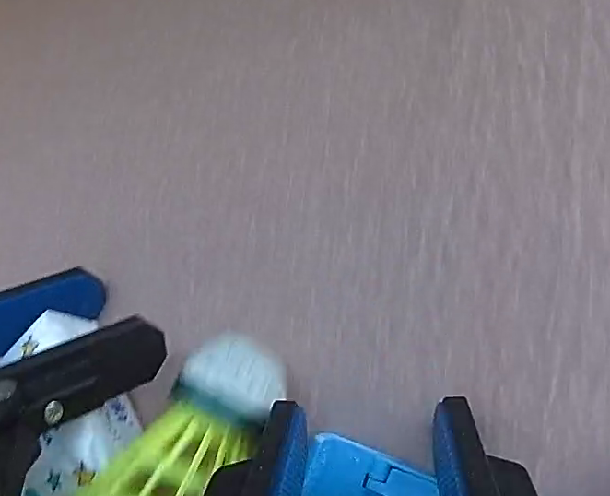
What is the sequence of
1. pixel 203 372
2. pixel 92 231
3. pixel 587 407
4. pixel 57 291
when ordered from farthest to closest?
pixel 92 231
pixel 57 291
pixel 203 372
pixel 587 407

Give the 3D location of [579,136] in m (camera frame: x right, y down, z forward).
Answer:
(0.066, -0.028, 0.124)

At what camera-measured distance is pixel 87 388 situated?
0.121 metres

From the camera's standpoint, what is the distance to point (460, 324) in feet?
0.411

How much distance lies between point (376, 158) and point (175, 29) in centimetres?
10.2

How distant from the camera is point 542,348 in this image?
4.55 inches

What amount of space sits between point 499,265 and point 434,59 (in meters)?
0.061

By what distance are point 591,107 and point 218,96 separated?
0.111 meters

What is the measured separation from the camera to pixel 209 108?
17.6cm

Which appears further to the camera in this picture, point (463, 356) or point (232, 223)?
point (232, 223)

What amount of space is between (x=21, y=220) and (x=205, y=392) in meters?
0.128

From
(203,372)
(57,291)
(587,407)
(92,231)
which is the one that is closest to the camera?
(587,407)

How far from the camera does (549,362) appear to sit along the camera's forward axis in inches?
4.49

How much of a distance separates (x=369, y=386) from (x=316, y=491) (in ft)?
0.095

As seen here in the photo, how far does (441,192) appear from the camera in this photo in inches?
5.34

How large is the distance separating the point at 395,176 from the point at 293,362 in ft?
0.175

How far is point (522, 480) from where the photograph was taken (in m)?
0.085

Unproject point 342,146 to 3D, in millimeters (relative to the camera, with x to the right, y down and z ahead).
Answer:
(10, -27, 151)

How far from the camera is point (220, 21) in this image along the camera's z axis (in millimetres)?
187

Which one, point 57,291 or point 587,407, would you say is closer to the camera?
point 587,407

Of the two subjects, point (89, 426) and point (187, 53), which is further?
point (187, 53)

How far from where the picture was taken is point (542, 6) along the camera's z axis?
137 mm

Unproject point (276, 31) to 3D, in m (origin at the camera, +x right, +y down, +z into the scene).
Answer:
(-0.010, -0.070, 0.174)
